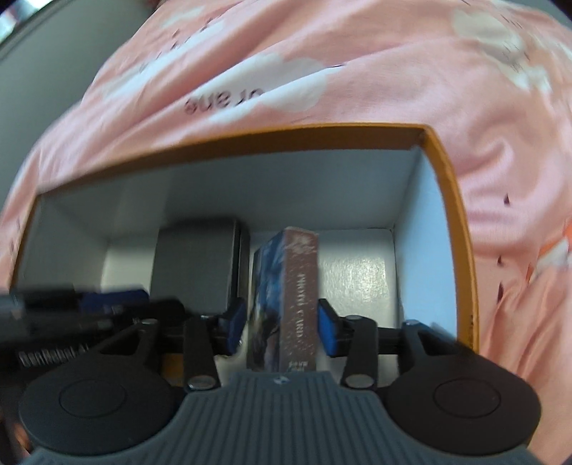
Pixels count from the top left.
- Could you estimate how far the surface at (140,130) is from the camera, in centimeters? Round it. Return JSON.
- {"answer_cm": 24}
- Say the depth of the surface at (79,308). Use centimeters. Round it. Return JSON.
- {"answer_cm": 14}
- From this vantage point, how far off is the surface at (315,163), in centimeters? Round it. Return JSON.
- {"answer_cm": 12}
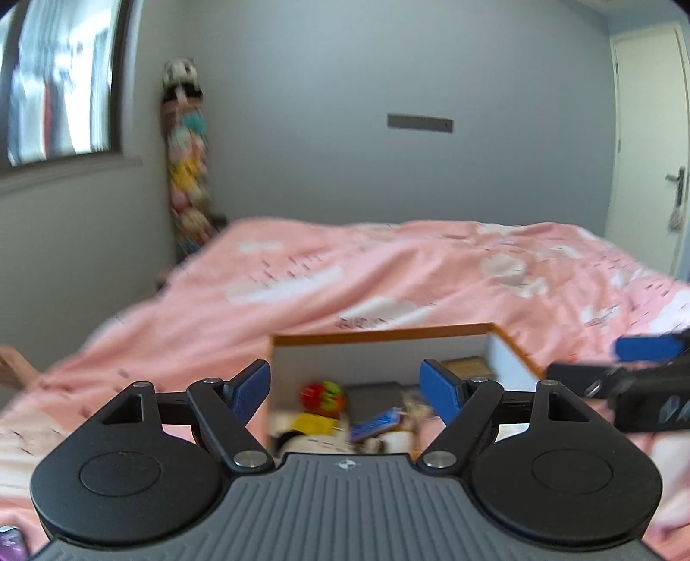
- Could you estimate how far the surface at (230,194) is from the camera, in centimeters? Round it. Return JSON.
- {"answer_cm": 197}
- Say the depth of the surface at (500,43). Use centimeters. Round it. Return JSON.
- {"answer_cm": 151}
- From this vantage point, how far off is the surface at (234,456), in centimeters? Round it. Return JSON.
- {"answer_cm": 6}
